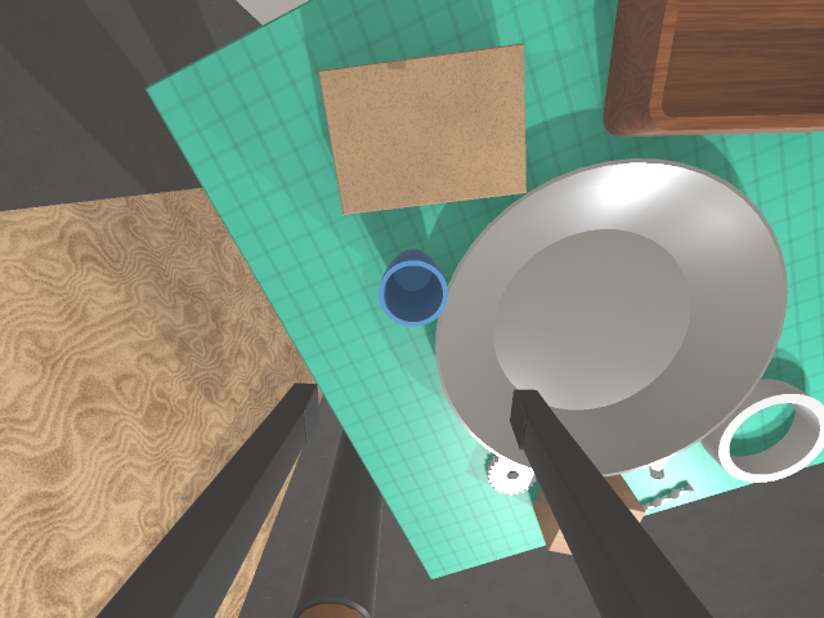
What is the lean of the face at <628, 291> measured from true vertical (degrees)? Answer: ~90 degrees.
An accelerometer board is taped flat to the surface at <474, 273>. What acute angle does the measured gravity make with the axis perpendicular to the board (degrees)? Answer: ~32 degrees.
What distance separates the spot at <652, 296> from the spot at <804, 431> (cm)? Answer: ~20.3 centimetres.
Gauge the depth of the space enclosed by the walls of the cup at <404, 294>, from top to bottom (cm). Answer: ~5.5 centimetres.
